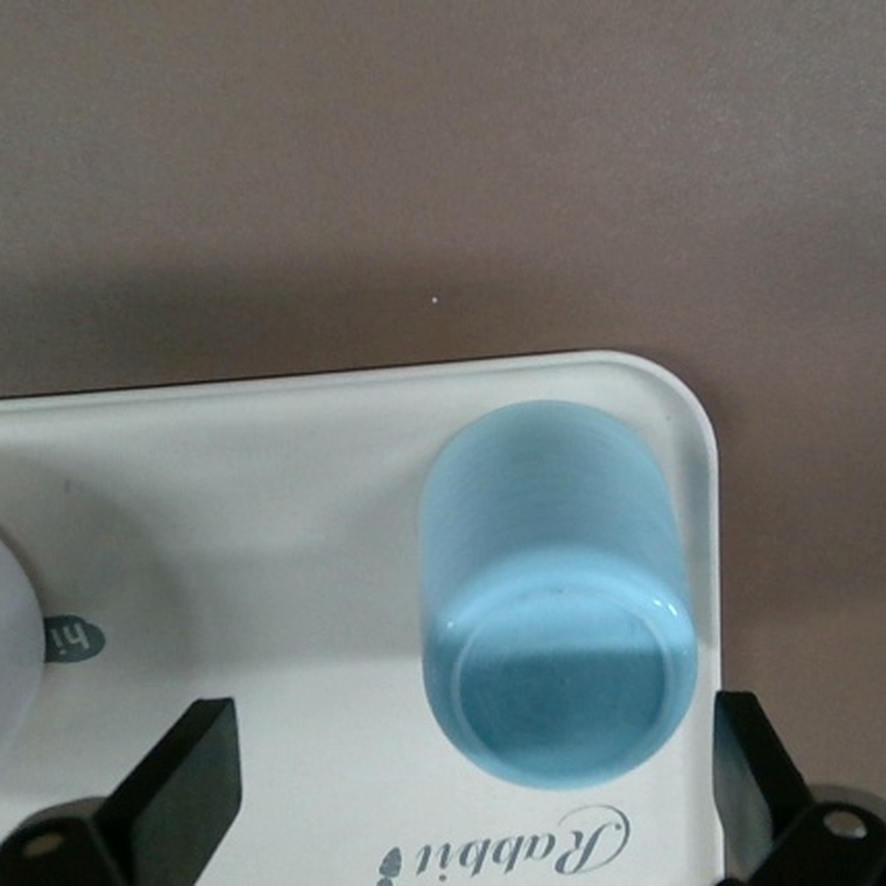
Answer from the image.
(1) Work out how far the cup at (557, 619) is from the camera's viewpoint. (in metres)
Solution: 0.154
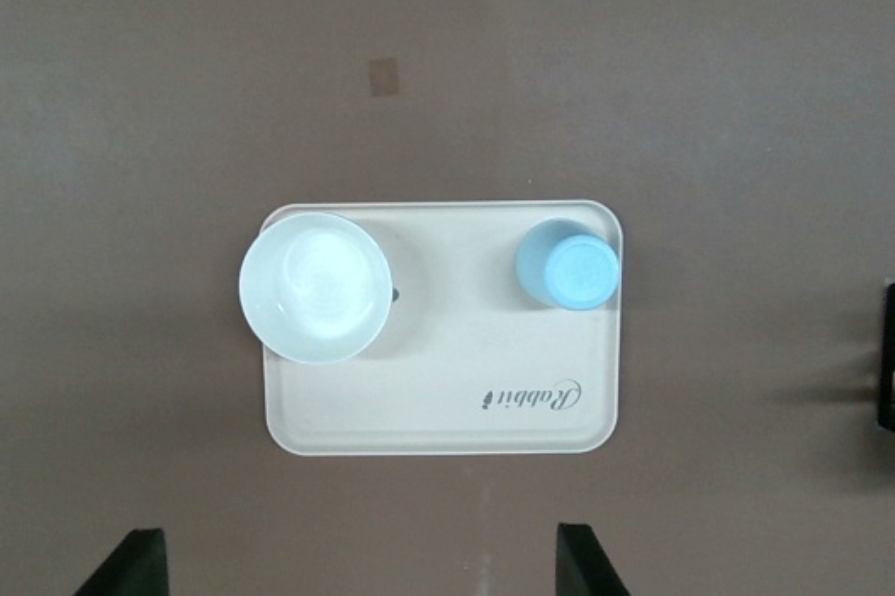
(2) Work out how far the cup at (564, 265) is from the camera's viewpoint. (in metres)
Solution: 0.477
